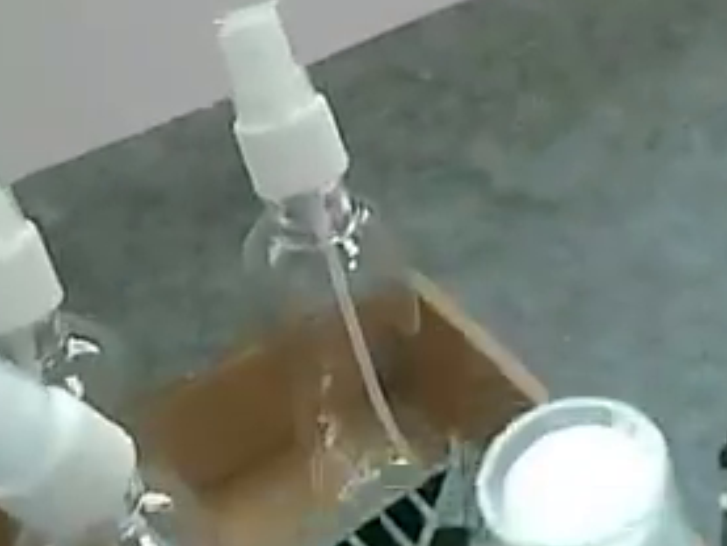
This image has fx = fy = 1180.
### Depth of the spot at (673,460) from the viewer? Use millimetres. Answer in JSON.
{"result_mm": 334}

### What is the depth value of the spot at (248,161)? Use millimetres. Answer in JSON.
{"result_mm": 273}

### Measure how far the spot at (282,116) and the spot at (644,255) are from each other. Use millimetres. Answer in JSON.
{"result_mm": 179}

### Tell me how far into the scene the spot at (1,169) sits, measured from the camera. Use millimetres. Answer in JSON.
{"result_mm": 486}

### What's the distance from my viewpoint to the spot at (644,255)? Use millimetres. Answer in JSON.
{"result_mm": 401}

### From this vantage point, how far off is the spot at (19,518)? Use millimetres. Answer in JSON.
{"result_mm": 212}

### Which has the lower depth value, the spot at (282,116) or the spot at (261,395)? Answer in JSON.
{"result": "spot at (282,116)"}

